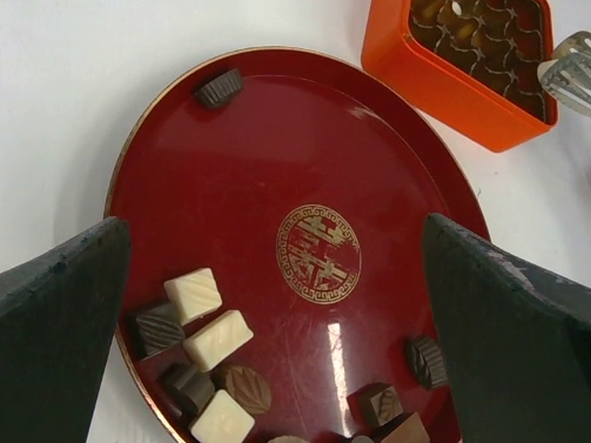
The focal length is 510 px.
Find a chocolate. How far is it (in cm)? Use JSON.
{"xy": [236, 377], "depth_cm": 27.9}
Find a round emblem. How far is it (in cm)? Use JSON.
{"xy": [318, 255], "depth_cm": 35.2}
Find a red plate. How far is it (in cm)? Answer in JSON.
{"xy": [311, 167], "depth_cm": 37.8}
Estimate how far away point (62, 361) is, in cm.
10.2
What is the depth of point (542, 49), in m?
0.509
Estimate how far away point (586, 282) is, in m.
0.490
